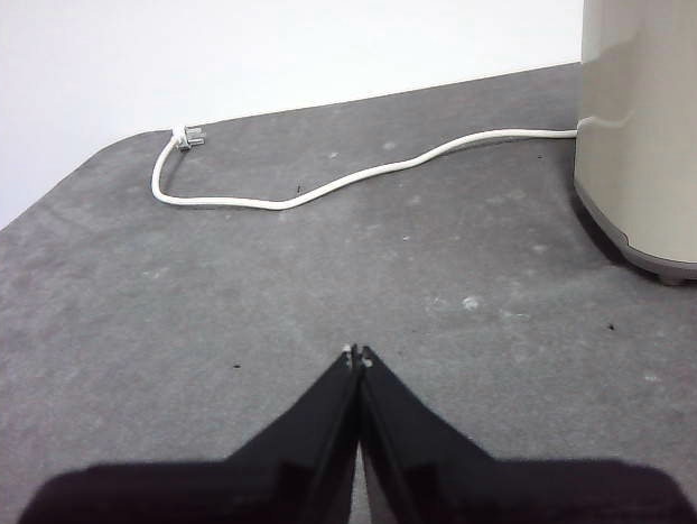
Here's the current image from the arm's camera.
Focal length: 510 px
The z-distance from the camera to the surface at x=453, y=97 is 67.5 cm.
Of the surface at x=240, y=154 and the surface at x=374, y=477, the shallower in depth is the surface at x=374, y=477.
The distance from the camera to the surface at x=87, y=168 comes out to 71.8 cm.
